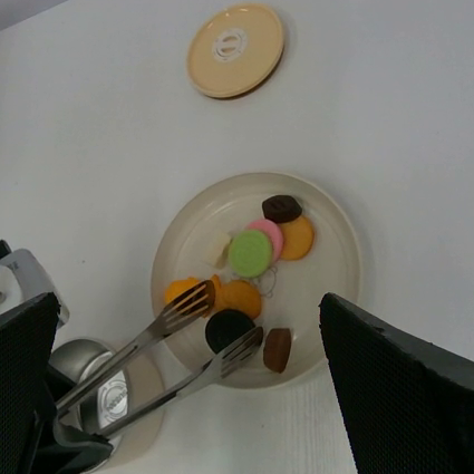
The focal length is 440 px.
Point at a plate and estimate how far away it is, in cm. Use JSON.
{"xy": [237, 48], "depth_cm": 48.9}
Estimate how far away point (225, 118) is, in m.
0.480
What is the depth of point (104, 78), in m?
0.593
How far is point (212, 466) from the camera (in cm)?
37.9
